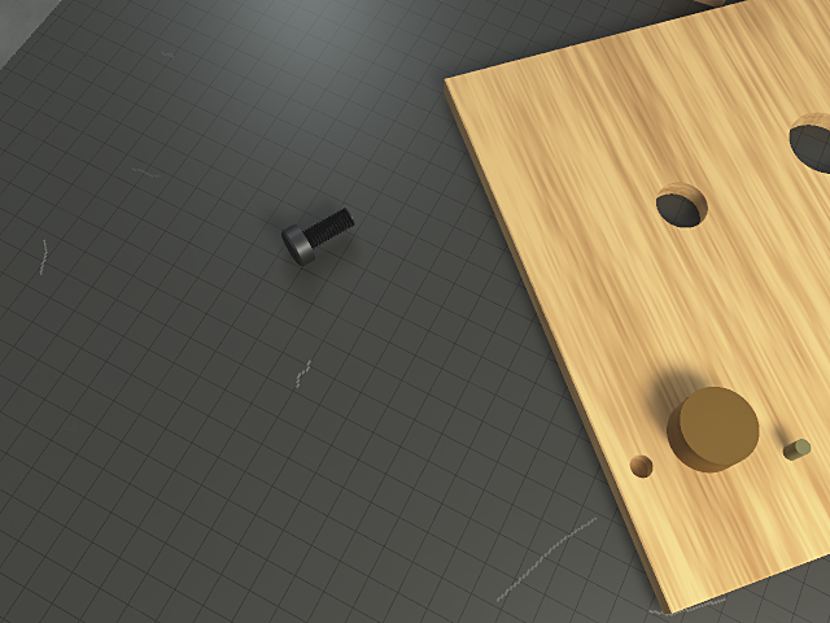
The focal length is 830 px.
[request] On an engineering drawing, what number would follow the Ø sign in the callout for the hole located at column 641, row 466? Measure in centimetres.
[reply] 0.8 centimeters
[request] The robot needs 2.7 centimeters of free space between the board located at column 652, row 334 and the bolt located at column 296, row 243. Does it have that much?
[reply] Yes
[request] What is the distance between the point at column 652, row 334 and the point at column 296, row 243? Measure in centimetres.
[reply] 13.2 centimeters
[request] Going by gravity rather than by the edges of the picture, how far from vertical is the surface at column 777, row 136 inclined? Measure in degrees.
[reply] 90°
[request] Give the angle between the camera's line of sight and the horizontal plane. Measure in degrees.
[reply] 68°
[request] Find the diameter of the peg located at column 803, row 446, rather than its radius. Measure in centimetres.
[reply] 0.5 centimeters
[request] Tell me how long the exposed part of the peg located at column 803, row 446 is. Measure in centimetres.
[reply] 0.9 centimeters
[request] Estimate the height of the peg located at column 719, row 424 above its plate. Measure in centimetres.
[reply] 1.4 centimeters
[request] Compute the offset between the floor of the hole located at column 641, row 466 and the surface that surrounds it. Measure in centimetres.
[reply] 0.7 centimeters
